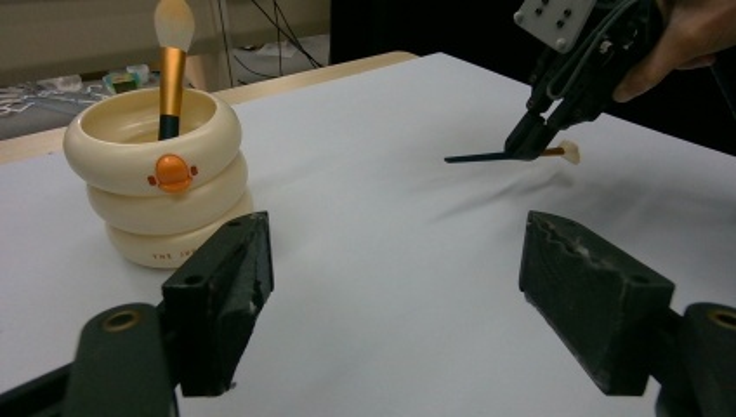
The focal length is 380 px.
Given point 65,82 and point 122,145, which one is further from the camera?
point 65,82

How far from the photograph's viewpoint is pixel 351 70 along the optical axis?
646 mm

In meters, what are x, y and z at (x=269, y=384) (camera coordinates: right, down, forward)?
(-0.054, 0.097, 0.207)

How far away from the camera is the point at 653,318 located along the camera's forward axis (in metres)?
0.067

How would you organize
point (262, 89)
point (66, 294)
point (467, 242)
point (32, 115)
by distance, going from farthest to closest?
1. point (32, 115)
2. point (262, 89)
3. point (467, 242)
4. point (66, 294)

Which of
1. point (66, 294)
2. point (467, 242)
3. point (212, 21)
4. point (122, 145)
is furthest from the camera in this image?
point (212, 21)

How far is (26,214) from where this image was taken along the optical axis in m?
0.296

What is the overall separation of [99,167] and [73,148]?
21 millimetres

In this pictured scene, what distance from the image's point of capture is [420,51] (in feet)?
4.459

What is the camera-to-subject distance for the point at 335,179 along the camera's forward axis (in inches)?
14.29

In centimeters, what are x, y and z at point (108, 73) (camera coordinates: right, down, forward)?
(-135.1, -70.3, 194.4)

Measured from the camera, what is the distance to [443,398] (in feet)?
0.685

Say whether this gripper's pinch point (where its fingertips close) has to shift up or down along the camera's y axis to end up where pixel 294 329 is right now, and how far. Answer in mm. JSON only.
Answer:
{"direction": "down", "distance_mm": 67}

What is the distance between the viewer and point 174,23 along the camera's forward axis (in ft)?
0.817

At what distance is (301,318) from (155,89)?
0.192 meters

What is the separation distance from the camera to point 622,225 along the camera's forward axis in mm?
339

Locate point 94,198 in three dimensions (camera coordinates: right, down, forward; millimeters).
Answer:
(-167, -6, 229)

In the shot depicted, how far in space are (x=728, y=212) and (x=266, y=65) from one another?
236.4 centimetres

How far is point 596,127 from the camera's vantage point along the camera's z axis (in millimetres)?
490

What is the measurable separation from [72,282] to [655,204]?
497mm

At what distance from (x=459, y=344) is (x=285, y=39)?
5.859ft

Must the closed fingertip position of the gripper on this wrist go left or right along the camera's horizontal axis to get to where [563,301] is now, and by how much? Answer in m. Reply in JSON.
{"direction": "right", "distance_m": 0.034}

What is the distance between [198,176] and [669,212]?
0.413 metres

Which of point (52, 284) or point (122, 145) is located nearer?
point (122, 145)

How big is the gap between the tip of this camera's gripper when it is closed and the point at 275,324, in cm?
15.5

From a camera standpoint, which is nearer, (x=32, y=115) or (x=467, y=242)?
(x=467, y=242)

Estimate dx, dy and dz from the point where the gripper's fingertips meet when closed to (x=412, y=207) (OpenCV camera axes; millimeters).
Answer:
(30, -9, 225)
